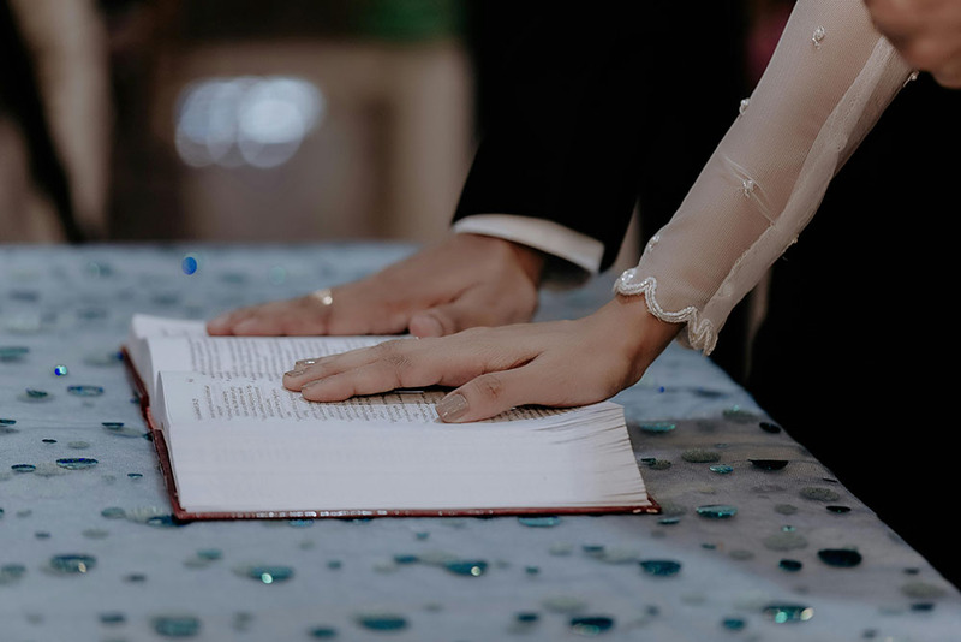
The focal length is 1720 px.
Operator: depth of the book's dark red cover
[A] 0.633 m
[B] 0.394 m
[C] 0.245 m
[D] 1.016 m
Robot: [A]
Operator: What's nearer the camera in this picture, the white shirt cuff or the open book?
[A] the white shirt cuff
[B] the open book
Robot: [B]
